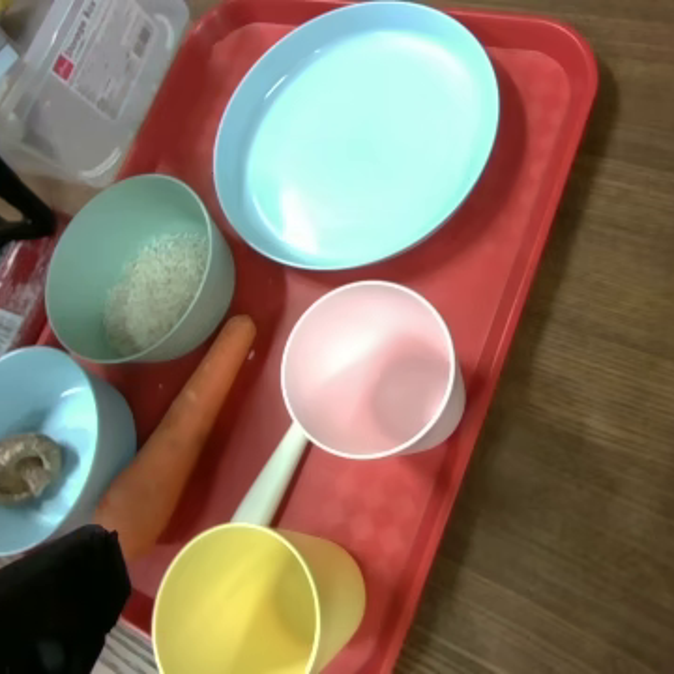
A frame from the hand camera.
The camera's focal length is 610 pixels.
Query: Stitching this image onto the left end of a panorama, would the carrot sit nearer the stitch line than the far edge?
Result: no
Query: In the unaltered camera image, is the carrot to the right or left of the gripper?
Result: left
